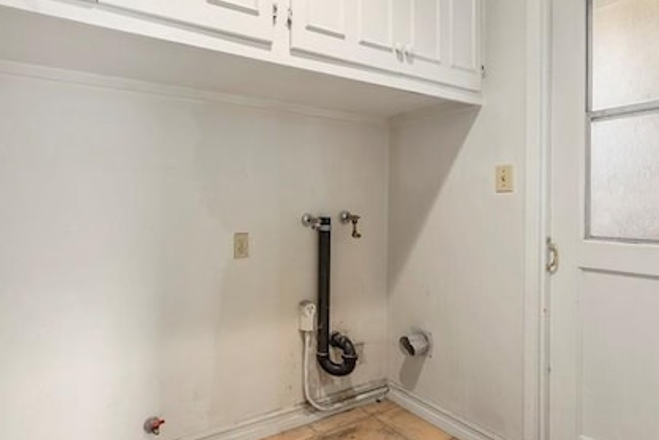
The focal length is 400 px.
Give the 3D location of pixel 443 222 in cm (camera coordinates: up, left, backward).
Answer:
(-1, -54, -206)

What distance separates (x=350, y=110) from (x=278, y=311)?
1082 millimetres

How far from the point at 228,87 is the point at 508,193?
1259mm

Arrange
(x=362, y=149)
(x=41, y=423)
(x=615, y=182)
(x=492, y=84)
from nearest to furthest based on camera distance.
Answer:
(x=41, y=423) < (x=615, y=182) < (x=492, y=84) < (x=362, y=149)

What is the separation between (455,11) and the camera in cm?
177

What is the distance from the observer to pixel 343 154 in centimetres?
215

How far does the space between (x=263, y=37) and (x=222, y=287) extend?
41.1 inches

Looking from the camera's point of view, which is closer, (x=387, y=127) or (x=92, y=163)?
(x=92, y=163)

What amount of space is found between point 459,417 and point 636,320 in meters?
0.88

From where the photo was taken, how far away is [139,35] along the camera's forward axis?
1.05m

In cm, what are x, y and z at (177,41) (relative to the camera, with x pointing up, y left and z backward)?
(51, 44, -111)

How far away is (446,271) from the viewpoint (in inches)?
80.7

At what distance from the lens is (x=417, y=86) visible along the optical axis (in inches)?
65.7

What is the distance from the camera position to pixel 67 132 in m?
1.36

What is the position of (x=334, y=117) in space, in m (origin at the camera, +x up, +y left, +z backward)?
(0.53, -0.01, -2.09)

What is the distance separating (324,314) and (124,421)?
1002 mm

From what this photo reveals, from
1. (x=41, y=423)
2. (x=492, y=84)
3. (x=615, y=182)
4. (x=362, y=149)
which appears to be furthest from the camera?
(x=362, y=149)

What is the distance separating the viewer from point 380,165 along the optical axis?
7.57ft

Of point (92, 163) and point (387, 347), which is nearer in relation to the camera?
point (92, 163)

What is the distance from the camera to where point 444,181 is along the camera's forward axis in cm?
206

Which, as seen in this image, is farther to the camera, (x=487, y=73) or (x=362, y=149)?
(x=362, y=149)

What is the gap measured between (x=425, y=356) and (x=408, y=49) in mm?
1486

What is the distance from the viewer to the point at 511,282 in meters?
1.79
